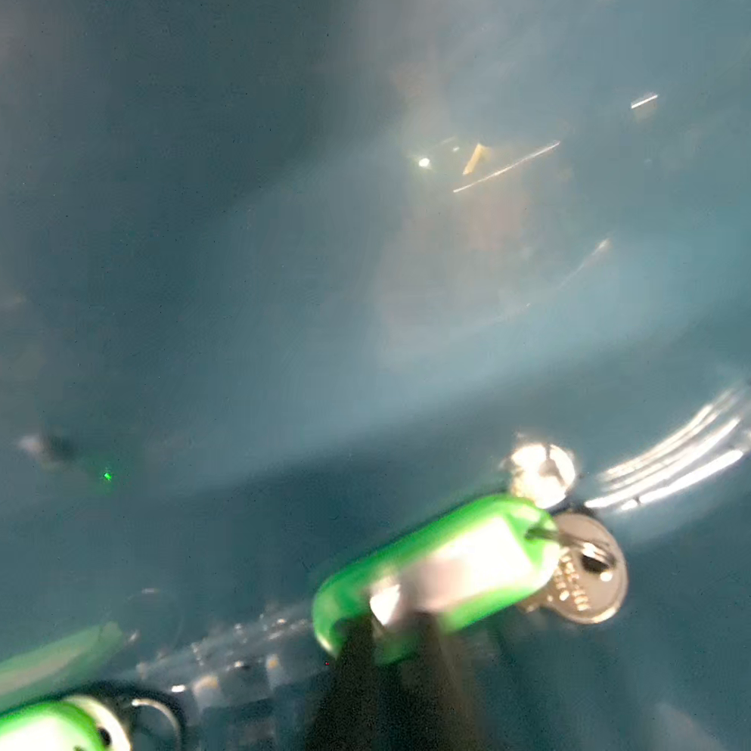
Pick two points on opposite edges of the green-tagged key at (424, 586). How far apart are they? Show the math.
True size ≈ 5.1 cm
Edge pixels: (318, 640), (553, 522)
Size in pixels = √((553 - 318)² + (640 - 522)²) = 263 px
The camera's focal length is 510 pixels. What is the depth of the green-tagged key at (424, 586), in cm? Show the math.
Distance from the camera = focal length · true size / size in pixels = 510 · 5.1 / 263 = 9.9 cm
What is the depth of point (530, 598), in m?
0.103
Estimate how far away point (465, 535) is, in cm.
9.5
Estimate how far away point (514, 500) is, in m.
0.098
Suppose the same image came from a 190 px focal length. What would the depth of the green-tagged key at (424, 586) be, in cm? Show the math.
Distance from the camera = focal length · true size / size in pixels = 190 · 5.1 / 263 = 3.7 cm
